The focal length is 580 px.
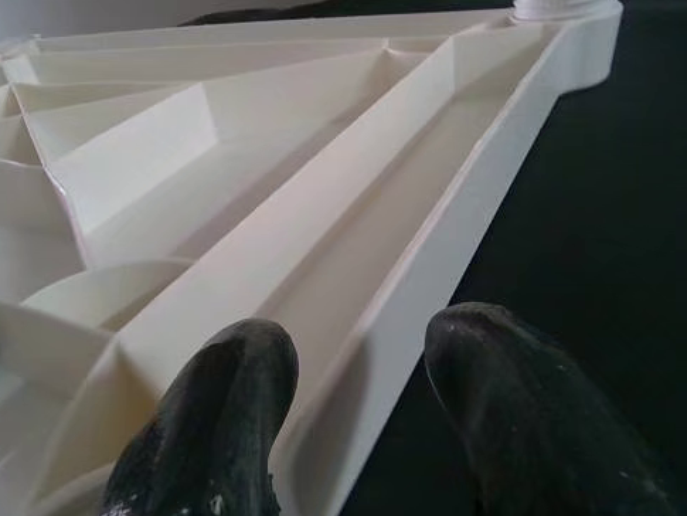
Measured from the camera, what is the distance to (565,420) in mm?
64

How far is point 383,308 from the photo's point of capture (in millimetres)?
120

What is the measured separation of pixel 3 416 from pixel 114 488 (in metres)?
0.113

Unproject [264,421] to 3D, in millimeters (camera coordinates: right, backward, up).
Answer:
(-10, -73, -21)

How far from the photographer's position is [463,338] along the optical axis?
0.287 feet

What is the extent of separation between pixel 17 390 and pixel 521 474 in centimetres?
14.6

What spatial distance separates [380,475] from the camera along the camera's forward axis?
12.5 cm

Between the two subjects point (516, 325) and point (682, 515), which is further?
point (516, 325)

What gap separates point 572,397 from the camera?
6.7cm

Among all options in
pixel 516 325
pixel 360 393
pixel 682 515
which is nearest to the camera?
pixel 682 515

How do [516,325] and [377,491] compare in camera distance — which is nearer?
[516,325]

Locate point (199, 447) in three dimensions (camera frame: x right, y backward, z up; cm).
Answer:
(-1.6, -6.2, -2.1)

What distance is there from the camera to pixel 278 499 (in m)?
0.086

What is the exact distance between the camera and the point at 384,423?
5.20 inches

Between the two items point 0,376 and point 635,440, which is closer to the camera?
point 635,440

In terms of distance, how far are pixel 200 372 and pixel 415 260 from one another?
0.070 meters

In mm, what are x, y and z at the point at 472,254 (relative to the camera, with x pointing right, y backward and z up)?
(41, -184, 1)

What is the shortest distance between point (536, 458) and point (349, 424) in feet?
0.180

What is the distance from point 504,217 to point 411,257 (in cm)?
9.2

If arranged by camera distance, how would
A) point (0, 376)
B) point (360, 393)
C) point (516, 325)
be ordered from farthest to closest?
point (0, 376)
point (360, 393)
point (516, 325)

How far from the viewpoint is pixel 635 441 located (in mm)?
64

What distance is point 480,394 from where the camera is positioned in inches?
3.08

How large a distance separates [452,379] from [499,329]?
0.040ft
